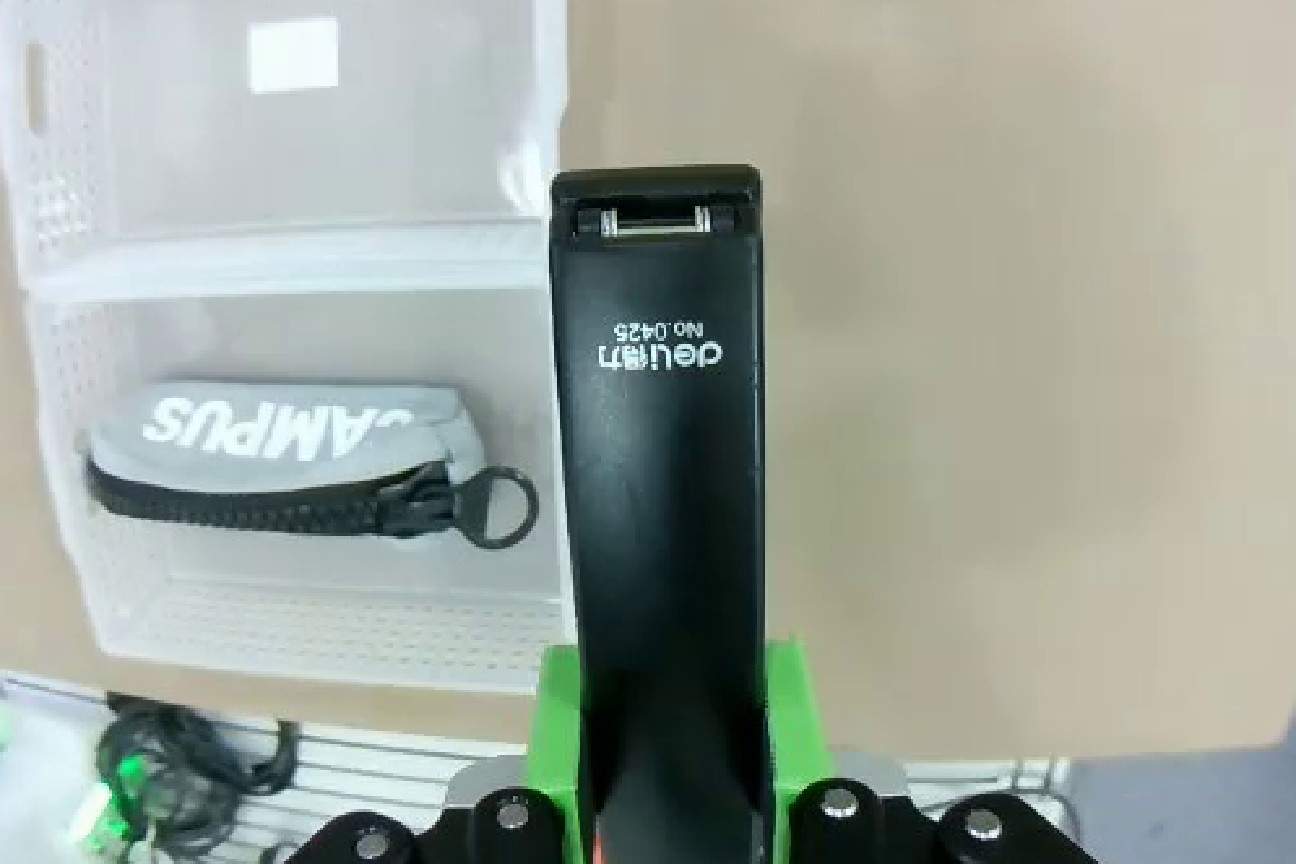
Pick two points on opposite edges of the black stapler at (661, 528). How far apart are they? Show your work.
True span ≈ 2.8 cm
Edges: (568, 531), (763, 525)
Span in the image = √((763 - 568)² + (531 - 525)²) = 195 px
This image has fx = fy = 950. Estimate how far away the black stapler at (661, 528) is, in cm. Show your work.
Depth = focal length × true span / span in the image = 950 × 2.8 / 195 = 13.6 cm
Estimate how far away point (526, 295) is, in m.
0.469
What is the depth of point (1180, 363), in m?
0.463
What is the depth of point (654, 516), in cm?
13.3
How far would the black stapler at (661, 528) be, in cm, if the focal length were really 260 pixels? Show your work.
Depth = focal length × true span / span in the image = 260 × 2.8 / 195 = 3.7 cm
